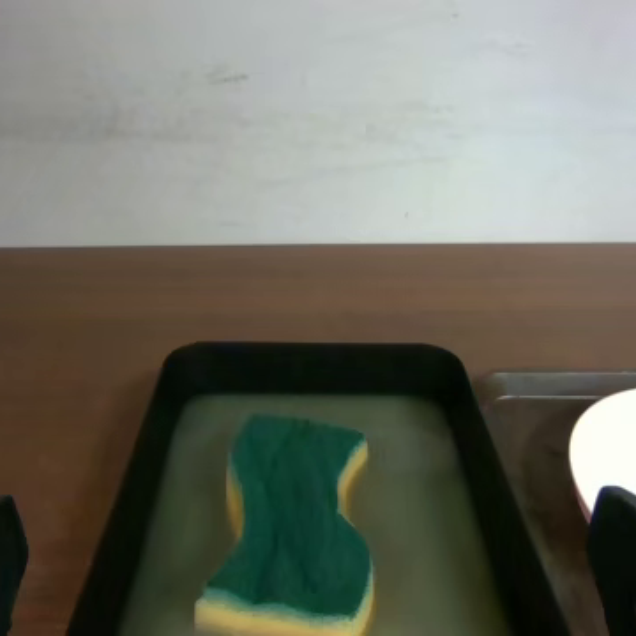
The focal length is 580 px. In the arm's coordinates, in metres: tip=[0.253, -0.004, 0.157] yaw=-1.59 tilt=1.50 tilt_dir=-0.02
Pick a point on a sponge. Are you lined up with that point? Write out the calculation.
Sponge: at (295, 513)
Where the gripper would land if lowered vertically: below the image
Offset right in the image ≈ -0.004 m
Offset up in the image ≈ 0.120 m
Image right, in the arm's axes = (cos(yaw), sin(yaw)) = (cos(-1.59), sin(-1.59)) = (-0.019, -1.000)
Image up, in the arm's axes = (-sin(yaw), cos(yaw)) = (1.000, -0.019)
Move = offset right × image right + offset up × image up = -0.004 × (-0.019, -1.000) + 0.120 × (1.000, -0.019) = (0.120, 0.002) m
Target = tip + move = (0.253, -0.004) + (0.120, 0.002) = (0.373, -0.002) m
Length of the move = √(0.120² + 0.002²) = 0.120 m
Lined up (within 0.02 m)? 0.120 ≥ 0.02, so no
